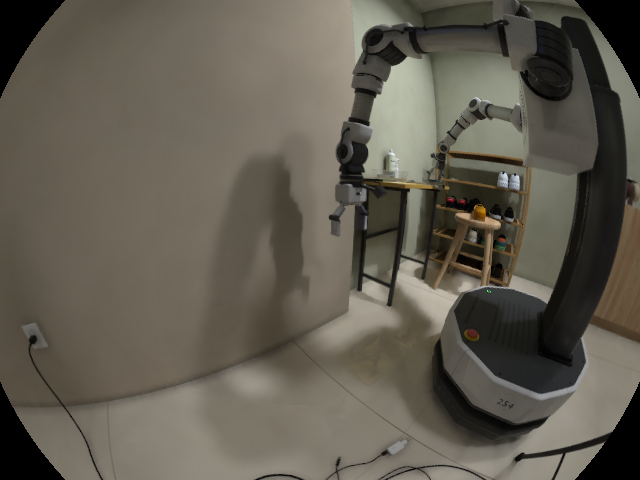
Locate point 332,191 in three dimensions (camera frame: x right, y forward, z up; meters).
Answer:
(0.043, 0.720, 0.169)

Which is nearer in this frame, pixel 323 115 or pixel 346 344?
pixel 323 115

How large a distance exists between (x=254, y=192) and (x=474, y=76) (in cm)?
195.3

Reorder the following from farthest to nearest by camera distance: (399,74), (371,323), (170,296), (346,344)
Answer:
(399,74)
(371,323)
(346,344)
(170,296)

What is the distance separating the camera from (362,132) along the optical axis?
460 mm

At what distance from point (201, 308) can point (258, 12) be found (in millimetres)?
915

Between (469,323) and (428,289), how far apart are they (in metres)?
0.70

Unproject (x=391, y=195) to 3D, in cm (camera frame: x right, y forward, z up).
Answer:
(42.8, 119.4, 26.6)

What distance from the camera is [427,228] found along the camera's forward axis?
169.4cm

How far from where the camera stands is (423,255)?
1638 mm

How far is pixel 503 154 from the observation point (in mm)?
1080

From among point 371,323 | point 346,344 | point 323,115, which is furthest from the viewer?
point 371,323

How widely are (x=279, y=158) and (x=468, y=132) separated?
5.328 feet

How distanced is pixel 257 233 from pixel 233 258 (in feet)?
0.32

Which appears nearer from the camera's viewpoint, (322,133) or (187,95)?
(187,95)

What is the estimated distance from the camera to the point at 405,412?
0.44 metres

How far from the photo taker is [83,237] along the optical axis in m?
0.27

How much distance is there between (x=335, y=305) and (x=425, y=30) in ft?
3.20

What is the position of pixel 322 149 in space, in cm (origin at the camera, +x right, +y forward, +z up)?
(0.8, 64.8, 29.6)

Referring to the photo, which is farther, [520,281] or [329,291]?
[520,281]

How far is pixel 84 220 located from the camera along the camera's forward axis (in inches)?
10.28

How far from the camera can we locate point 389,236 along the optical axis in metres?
1.28

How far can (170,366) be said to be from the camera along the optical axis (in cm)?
46.2
